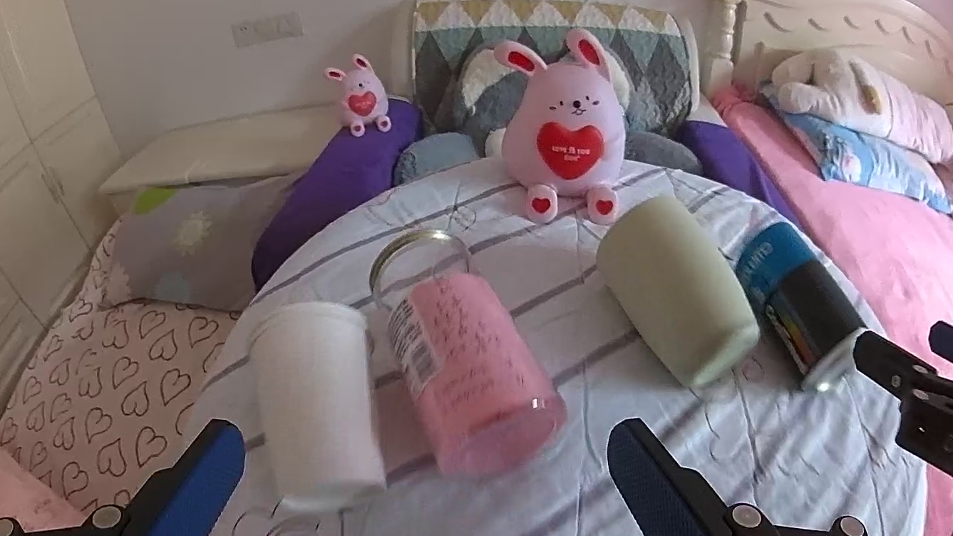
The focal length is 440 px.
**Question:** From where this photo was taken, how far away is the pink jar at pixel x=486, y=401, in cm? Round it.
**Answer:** ~18 cm

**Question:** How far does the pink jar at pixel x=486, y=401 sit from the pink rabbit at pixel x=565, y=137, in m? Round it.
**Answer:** ~0.25 m

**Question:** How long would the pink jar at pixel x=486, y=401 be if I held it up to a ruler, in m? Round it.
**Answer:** ~0.11 m

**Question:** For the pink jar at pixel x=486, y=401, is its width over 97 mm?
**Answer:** No

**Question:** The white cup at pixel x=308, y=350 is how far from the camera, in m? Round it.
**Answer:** ~0.21 m

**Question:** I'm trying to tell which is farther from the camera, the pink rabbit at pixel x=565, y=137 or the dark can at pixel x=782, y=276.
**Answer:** The pink rabbit

